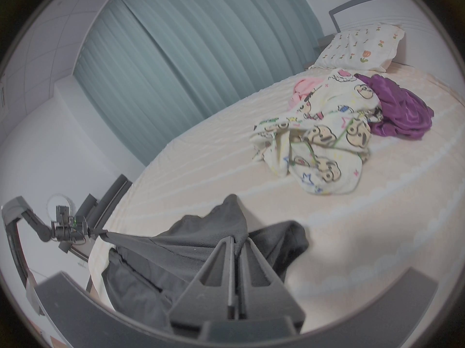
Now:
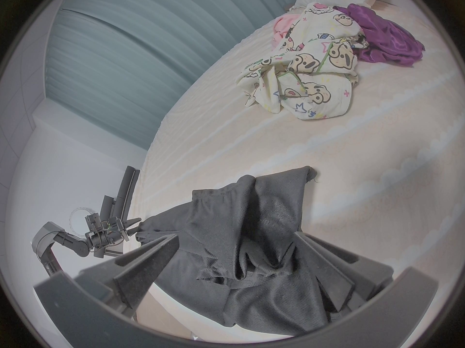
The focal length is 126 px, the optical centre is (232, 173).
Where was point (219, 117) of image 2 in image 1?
[223, 163]
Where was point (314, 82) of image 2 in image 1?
[327, 158]
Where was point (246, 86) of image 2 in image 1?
[257, 143]
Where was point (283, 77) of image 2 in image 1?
[296, 145]
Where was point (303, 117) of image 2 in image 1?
[308, 190]
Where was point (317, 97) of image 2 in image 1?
[327, 175]
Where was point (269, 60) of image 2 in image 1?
[286, 125]
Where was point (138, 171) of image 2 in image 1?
[129, 183]
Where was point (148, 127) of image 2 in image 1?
[153, 144]
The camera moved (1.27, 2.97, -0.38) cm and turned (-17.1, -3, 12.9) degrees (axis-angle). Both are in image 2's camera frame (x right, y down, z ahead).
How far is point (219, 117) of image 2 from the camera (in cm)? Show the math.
In image 1: (223, 163)
Lens distortion: small
Without the rotation = (223, 163) rotated by (17.1, 3, -12.9) degrees = (223, 125)
Disparity in y = 125 - 117 = 8 px, too small to triangulate
Depth by eye ≈ 32.4 cm
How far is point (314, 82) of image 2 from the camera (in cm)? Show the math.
In image 1: (327, 158)
Lens distortion: too large to triangulate
Depth by eye ≈ 12.3 cm
